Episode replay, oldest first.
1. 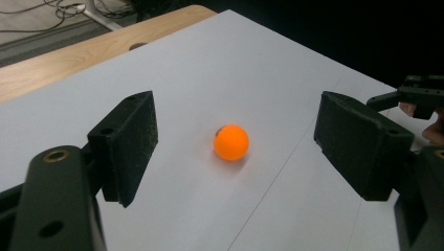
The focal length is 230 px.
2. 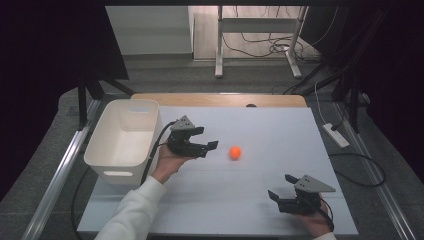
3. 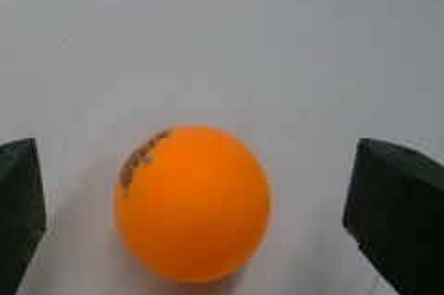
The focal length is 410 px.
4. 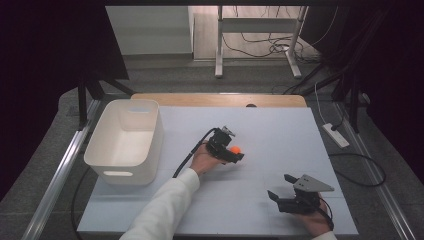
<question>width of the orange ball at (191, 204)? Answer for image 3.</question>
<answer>1.5 inches</answer>
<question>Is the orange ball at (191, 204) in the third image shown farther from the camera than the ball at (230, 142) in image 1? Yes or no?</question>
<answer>no</answer>
